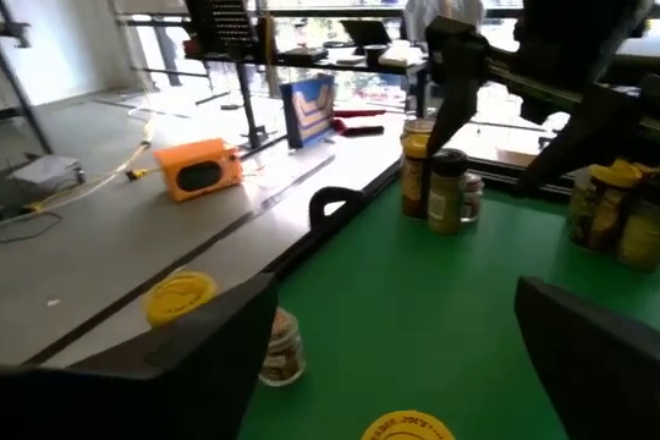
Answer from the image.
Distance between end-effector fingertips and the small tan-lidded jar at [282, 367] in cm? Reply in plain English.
From the fingertips, the distance to the small tan-lidded jar at [282, 367] comes to 25.0 centimeters.
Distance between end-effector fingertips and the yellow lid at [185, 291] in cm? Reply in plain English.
From the fingertips, the distance to the yellow lid at [185, 291] comes to 22.3 centimeters.
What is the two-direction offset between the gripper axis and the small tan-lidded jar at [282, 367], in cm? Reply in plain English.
The in-plane displacement from the gripper axis to the small tan-lidded jar at [282, 367] amounts to 7.6 centimeters left and 16.8 centimeters down.
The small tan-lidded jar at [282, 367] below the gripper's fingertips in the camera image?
Yes.
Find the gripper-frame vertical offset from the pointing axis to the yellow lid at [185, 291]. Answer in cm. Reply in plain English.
The TCP, moving up or down in the end effector's frame to center on the yellow lid at [185, 291], needs to go 8.7 centimeters down.
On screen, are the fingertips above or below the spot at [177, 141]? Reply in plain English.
In the photo, the fingertips are below the spot at [177, 141].
